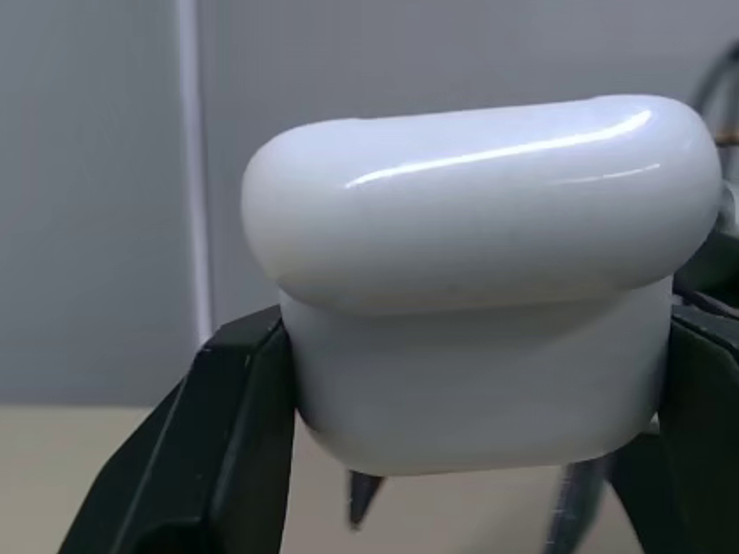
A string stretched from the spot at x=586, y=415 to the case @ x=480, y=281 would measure 27 millimeters.
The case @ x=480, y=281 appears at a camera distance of 74 millimeters.
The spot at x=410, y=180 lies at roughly 72 millimeters from the camera.
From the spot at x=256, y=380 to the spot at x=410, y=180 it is 28 millimeters.
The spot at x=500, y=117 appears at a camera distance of 77 millimeters.
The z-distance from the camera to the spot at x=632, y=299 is 81 millimeters.
